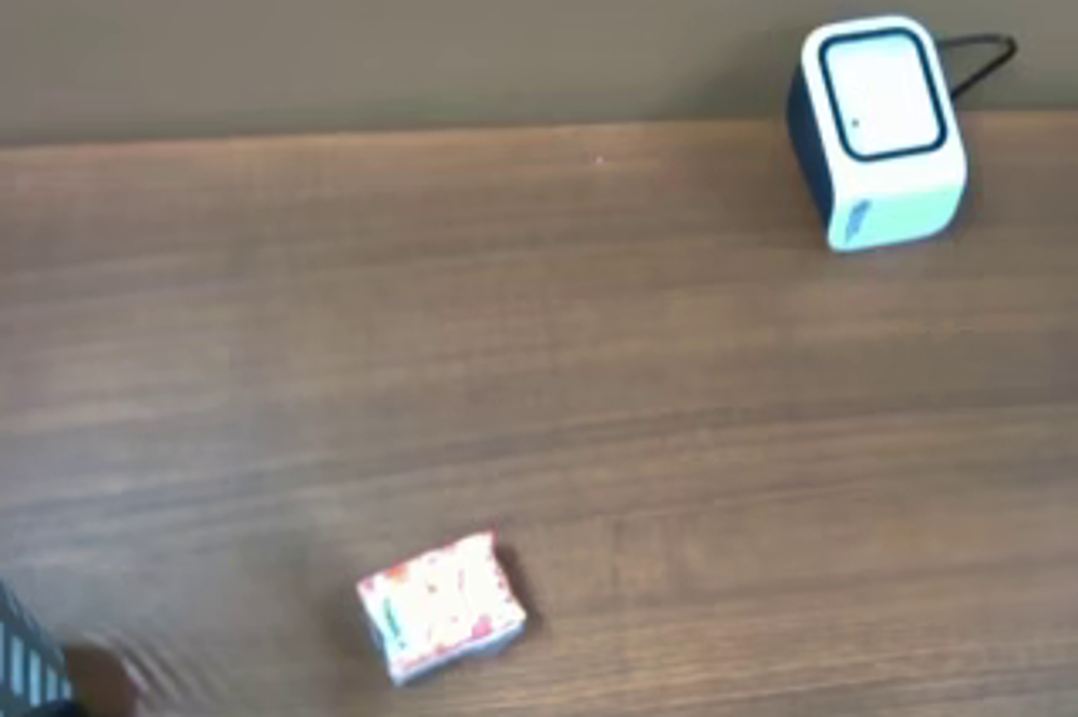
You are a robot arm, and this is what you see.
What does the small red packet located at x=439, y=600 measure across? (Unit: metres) 0.066 m
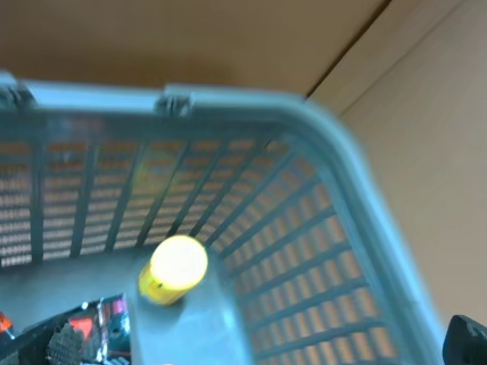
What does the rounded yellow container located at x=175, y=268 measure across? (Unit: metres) 0.056 m
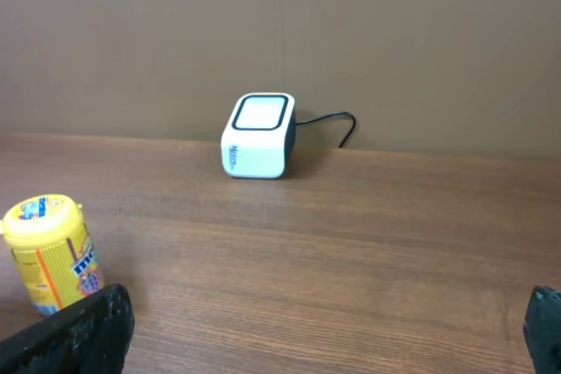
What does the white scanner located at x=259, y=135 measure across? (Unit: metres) 0.100 m
